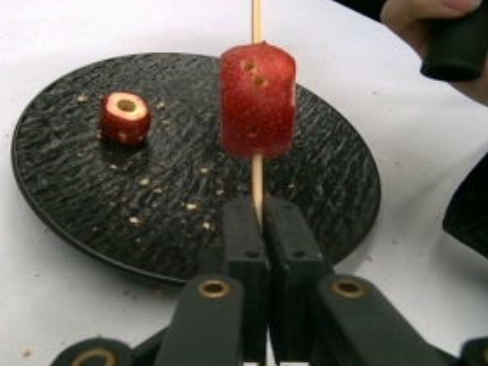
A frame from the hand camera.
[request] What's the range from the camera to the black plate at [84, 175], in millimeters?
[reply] 197mm
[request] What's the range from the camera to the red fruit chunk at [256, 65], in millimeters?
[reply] 91mm
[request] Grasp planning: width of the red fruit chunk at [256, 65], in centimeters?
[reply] 2cm
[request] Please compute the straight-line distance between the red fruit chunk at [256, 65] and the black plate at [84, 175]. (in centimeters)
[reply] 13cm
